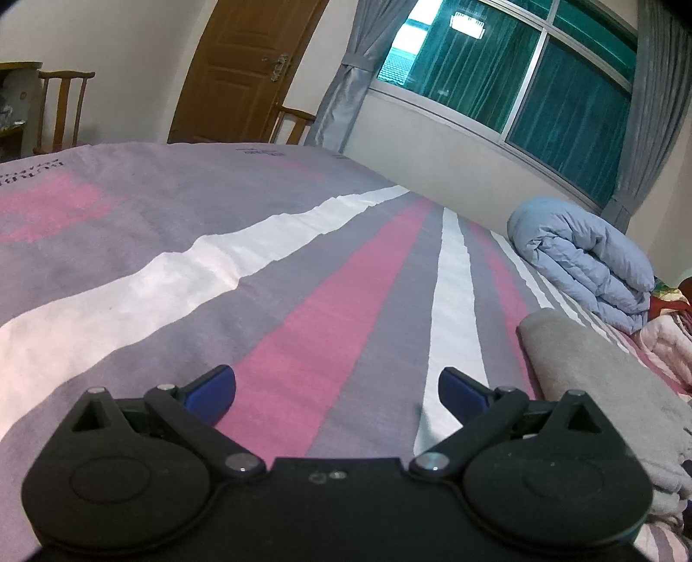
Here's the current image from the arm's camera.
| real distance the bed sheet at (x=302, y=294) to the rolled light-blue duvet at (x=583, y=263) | 35.7 in |
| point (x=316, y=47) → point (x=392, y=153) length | 30.3 in |
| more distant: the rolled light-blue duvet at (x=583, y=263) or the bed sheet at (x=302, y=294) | the rolled light-blue duvet |
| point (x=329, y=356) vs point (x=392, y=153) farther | point (x=392, y=153) |
